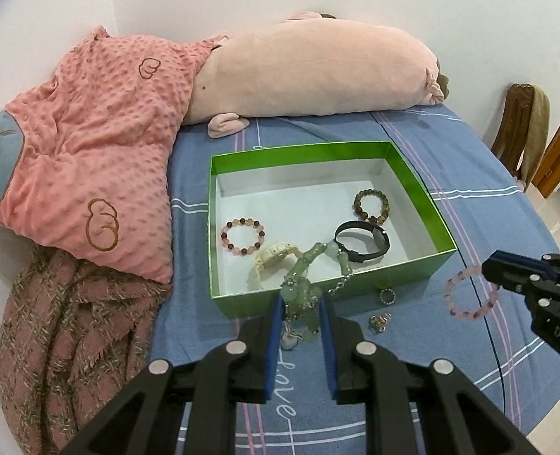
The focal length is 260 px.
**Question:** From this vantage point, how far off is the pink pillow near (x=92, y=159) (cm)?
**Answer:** 26.4 centimetres

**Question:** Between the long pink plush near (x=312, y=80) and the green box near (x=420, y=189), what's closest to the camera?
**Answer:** the green box

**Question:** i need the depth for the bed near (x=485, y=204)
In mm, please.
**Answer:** 385 millimetres

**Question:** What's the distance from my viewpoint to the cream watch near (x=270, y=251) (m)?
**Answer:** 0.287 metres

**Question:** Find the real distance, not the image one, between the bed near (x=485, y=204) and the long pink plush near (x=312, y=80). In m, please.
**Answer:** 0.432 metres

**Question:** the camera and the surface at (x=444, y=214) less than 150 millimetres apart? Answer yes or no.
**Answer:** no

